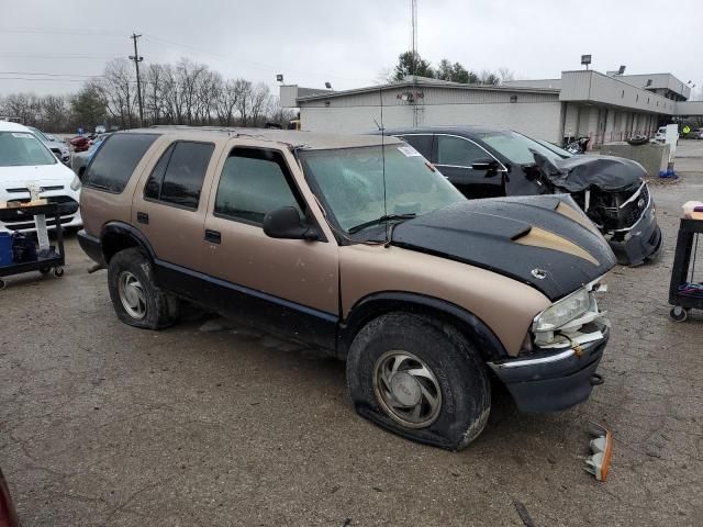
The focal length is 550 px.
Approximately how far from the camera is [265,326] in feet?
12.9

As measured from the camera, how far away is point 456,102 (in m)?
35.8

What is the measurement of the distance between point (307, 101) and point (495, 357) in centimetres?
4296

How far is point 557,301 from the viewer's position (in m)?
2.81

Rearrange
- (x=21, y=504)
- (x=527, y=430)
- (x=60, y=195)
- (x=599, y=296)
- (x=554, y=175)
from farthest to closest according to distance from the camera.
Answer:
1. (x=60, y=195)
2. (x=554, y=175)
3. (x=599, y=296)
4. (x=527, y=430)
5. (x=21, y=504)

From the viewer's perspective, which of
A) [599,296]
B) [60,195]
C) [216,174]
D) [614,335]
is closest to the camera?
[216,174]

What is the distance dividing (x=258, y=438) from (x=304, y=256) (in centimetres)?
114

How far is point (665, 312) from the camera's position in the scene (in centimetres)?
544

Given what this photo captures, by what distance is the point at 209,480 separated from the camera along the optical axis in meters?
2.92

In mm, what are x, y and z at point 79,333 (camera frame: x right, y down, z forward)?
(-2498, 641, 5047)

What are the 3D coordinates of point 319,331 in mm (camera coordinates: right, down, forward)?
(-209, 436, 3547)

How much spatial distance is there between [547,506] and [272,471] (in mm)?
1425

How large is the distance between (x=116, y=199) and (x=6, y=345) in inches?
62.7

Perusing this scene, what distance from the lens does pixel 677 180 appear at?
704 inches

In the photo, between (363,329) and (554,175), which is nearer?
(363,329)

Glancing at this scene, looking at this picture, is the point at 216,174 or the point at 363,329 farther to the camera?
the point at 216,174

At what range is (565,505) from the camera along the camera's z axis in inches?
107

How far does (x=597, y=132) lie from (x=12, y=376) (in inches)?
1811

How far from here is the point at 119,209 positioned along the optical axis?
487cm

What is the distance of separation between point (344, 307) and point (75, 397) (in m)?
2.04

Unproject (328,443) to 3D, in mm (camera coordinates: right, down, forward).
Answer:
(-134, 1065, 3258)

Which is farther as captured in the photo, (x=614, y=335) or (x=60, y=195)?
(x=60, y=195)

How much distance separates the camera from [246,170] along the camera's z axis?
3.95 metres
